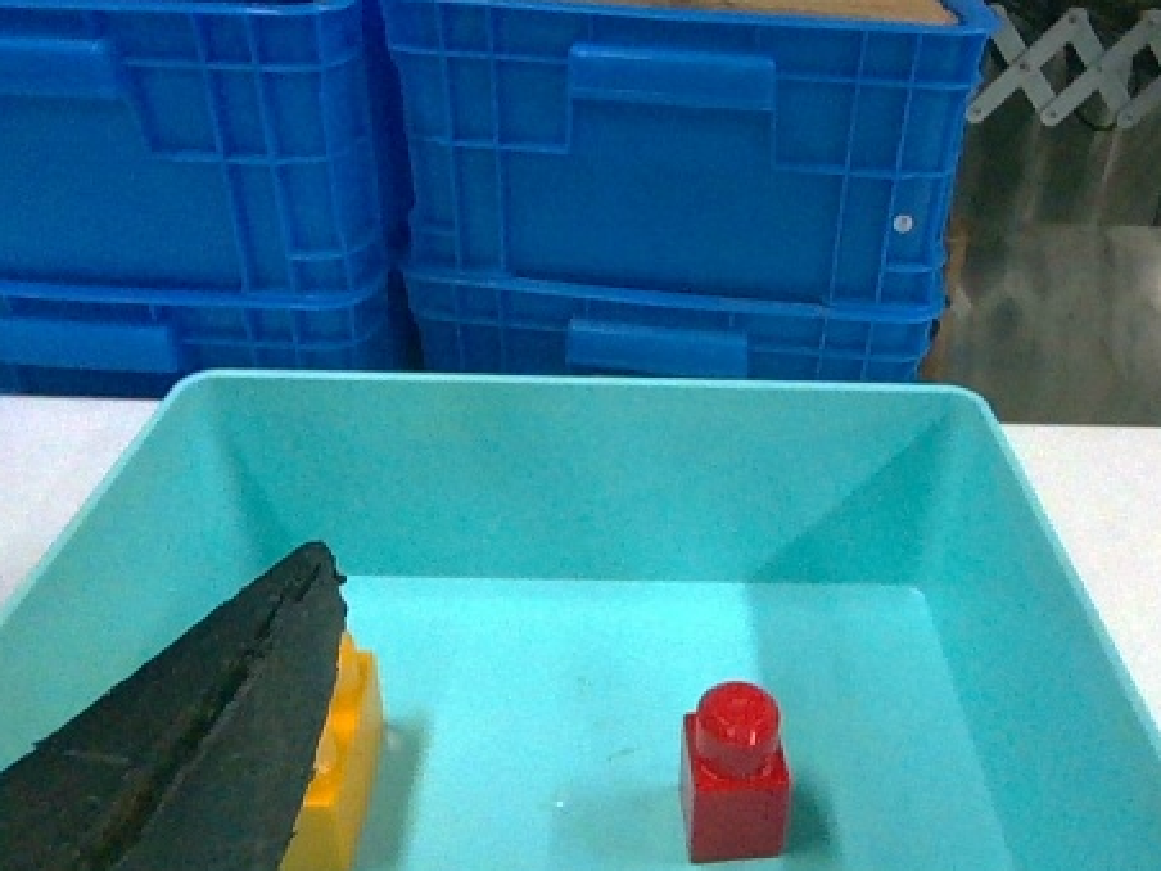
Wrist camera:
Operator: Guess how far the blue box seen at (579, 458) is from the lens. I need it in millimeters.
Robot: It's 415 millimeters away.
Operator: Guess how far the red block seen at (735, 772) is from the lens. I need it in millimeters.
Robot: It's 313 millimeters away.
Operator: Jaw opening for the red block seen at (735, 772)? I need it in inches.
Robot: Maybe 1.3 inches.
